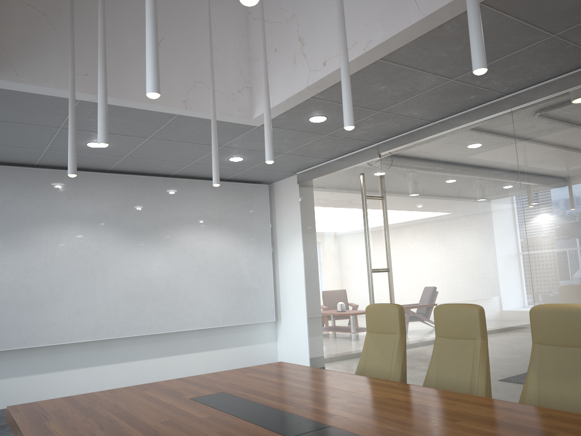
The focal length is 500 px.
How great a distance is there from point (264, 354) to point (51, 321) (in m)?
3.64

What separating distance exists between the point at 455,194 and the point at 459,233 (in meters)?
0.46

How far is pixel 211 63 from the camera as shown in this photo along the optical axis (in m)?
5.12

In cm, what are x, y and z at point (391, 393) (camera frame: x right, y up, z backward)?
(65, -113, -323)

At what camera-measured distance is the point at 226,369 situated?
336 inches

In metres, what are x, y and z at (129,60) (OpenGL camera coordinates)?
(-1.59, 1.55, -4.96)

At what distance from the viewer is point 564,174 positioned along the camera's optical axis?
4938mm

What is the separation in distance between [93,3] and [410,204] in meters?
4.30

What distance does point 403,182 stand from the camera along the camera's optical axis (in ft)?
21.9

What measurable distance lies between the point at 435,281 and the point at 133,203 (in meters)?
4.63

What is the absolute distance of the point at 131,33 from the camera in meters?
5.01

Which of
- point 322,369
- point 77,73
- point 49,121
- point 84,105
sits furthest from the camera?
point 49,121

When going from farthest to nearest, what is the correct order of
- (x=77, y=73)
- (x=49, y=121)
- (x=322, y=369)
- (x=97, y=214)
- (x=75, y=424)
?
(x=97, y=214) > (x=49, y=121) > (x=77, y=73) > (x=322, y=369) > (x=75, y=424)

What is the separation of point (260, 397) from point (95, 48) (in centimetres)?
356

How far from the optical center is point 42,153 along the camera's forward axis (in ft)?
21.7

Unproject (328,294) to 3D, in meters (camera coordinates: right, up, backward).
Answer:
(0.60, -1.21, -7.92)

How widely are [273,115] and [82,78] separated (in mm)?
1982

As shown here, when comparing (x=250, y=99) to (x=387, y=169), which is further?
(x=387, y=169)

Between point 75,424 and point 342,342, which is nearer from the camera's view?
point 75,424

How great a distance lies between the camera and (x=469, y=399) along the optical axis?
2.96 metres

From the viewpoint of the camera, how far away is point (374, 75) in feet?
15.4

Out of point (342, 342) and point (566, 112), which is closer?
point (566, 112)

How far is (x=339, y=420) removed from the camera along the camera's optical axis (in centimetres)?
269
